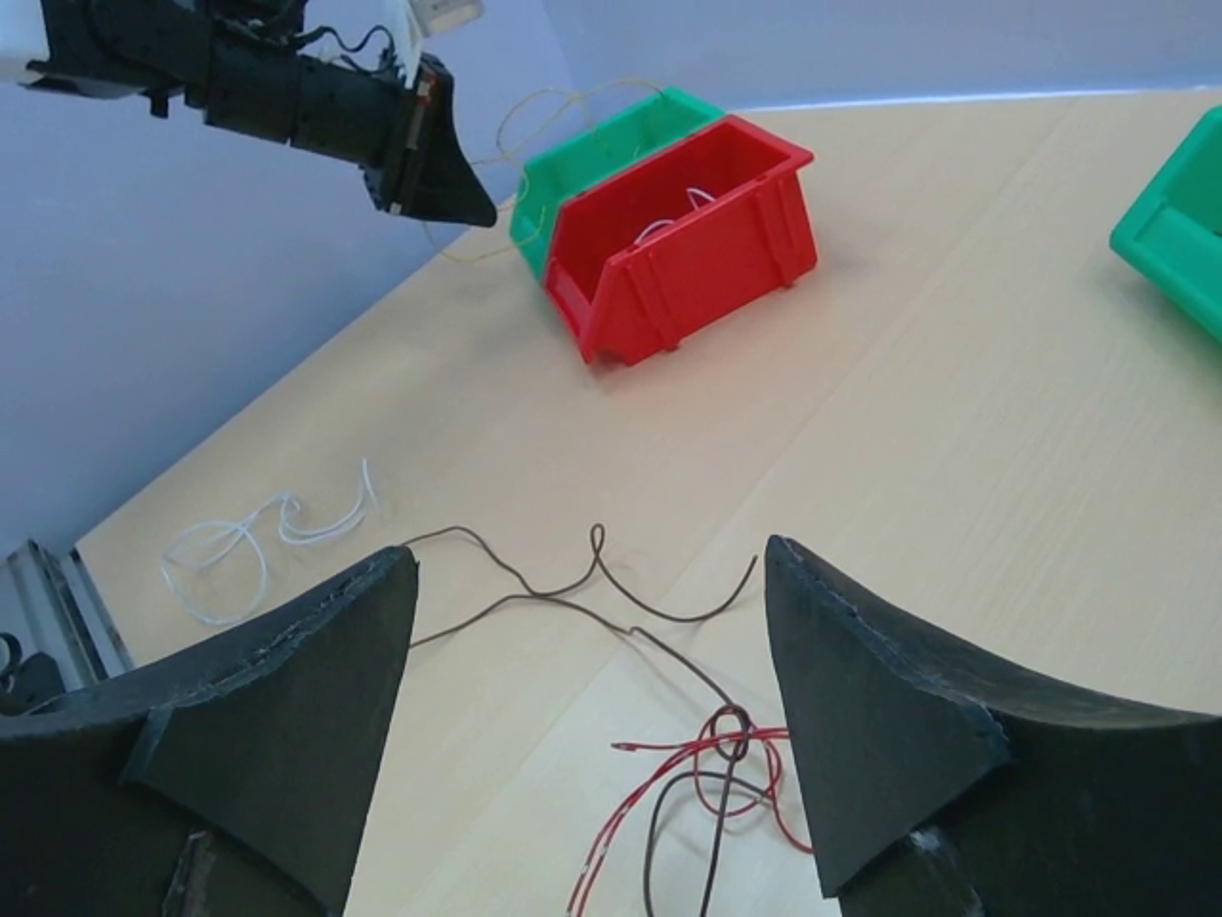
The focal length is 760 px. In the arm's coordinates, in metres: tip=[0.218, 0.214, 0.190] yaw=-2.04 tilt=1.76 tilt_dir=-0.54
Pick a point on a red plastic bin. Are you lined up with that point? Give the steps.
Red plastic bin: pixel (631, 295)
Spot straight below the gripper: (788, 894)
Gap right in the picture ≈ -0.022 m
Gap up in the picture ≈ 0.321 m
Picture right, in the arm's axes = (cos(yaw), sin(yaw)) = (cos(-2.04), sin(-2.04)) = (-0.452, -0.892)
Picture up, in the arm's axes = (-sin(yaw), cos(yaw)) = (0.892, -0.452)
Move = gap right × picture right + gap up × picture up = -0.022 × (-0.452, -0.892) + 0.321 × (0.892, -0.452) = (0.296, -0.125) m
Goal = tip + move = (0.218, 0.214) + (0.296, -0.125) = (0.514, 0.089) m
Distance to move = √(0.296² + (-0.125)²) = 0.321 m
Lined up (within 0.02 m)? 0.321 ≥ 0.02, so no
